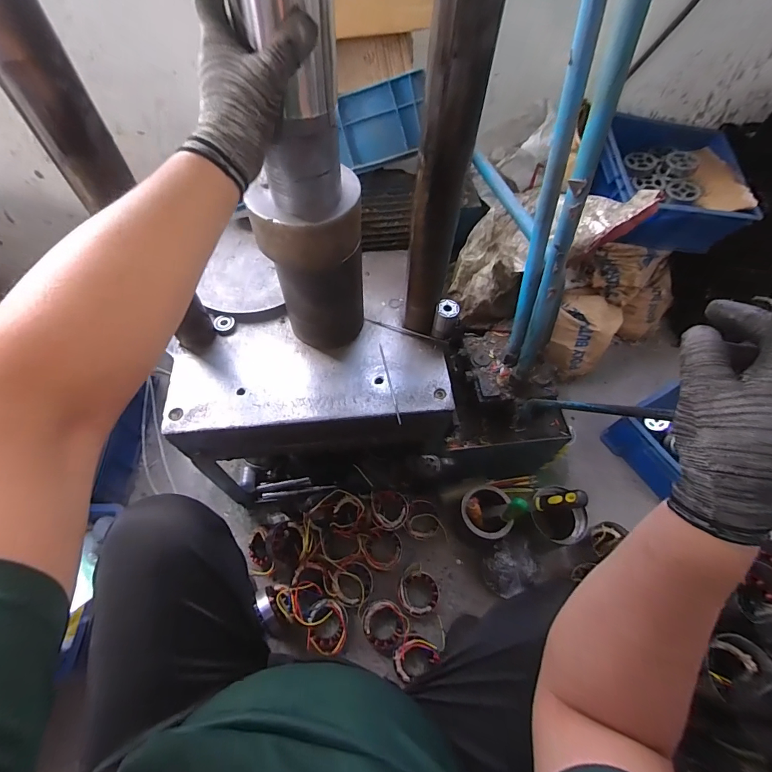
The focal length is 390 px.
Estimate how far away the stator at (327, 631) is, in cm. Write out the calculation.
Endpoints: (327, 598), (327, 657)
Real span: about 12.2 cm
Span in pixels = 657 - 598 = 59 px
Depth = focal length * real span / span in pixels = 390 * 12.2 / 59 = 80.6 cm
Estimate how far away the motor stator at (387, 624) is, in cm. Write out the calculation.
Endpoints: (385, 599), (385, 656)
Real span: about 11.9 cm
Span in pixels = 656 - 599 = 57 px
Depth = focal length * real span / span in pixels = 390 * 11.9 / 57 = 81.4 cm
